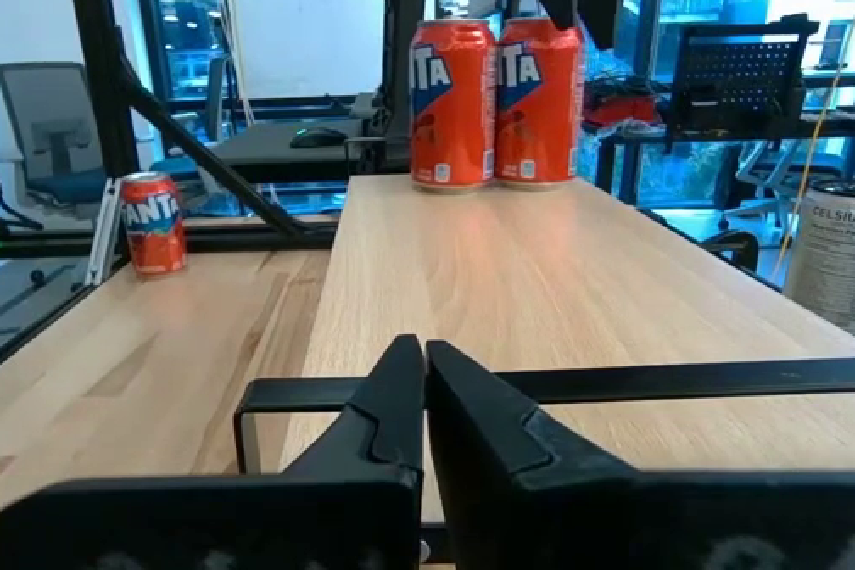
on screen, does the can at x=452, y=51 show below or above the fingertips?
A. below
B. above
B. above
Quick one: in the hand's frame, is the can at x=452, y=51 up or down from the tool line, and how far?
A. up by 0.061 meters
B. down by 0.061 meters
A. up by 0.061 meters
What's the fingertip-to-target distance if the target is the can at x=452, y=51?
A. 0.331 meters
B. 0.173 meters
A. 0.331 meters
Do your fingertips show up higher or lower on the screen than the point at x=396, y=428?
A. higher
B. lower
A. higher
